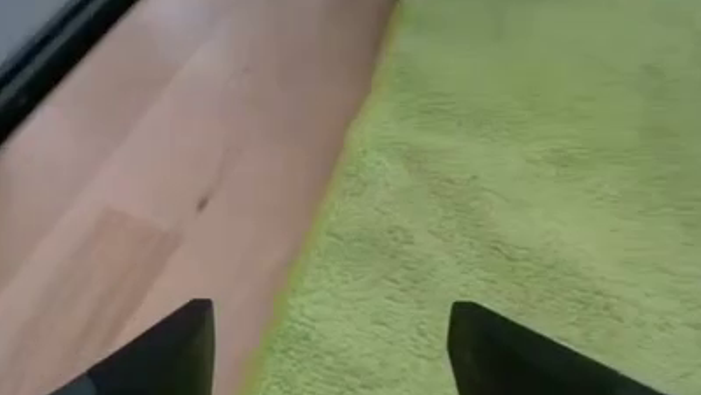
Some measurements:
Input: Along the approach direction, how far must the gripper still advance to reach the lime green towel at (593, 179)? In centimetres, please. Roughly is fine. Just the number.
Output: 10
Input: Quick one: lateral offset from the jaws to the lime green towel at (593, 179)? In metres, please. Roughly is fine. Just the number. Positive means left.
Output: -0.10
